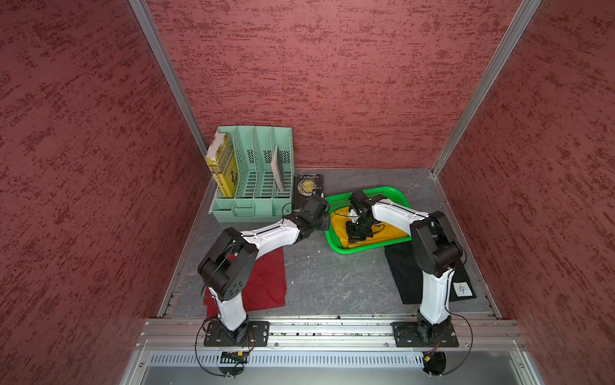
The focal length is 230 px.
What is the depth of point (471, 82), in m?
0.916
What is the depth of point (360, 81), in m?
0.902
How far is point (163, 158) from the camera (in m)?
0.853
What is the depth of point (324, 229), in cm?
83.7
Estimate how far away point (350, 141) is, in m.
1.134
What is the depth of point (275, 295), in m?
0.820
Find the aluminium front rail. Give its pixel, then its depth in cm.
(487, 332), 77.5 cm
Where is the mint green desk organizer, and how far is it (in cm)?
(258, 199), 100.4 cm
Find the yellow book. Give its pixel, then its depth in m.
(221, 161), 0.949 m
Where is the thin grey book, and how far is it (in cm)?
(276, 163), 99.9 cm
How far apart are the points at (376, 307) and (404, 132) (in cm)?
76.9
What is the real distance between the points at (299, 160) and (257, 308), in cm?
72.5
